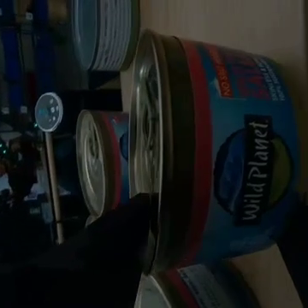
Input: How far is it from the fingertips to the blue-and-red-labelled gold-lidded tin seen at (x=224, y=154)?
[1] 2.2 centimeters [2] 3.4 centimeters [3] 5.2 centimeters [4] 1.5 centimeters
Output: [2]
